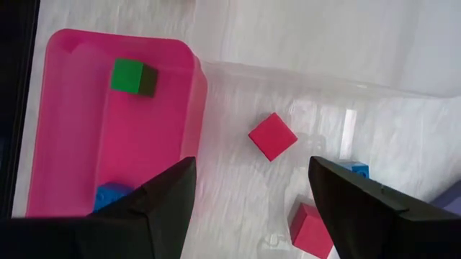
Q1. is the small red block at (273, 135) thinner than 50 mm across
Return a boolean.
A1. true

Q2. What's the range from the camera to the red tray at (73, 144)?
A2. 228 mm

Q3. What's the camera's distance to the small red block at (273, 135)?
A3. 199 mm

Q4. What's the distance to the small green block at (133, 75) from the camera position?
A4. 218 mm

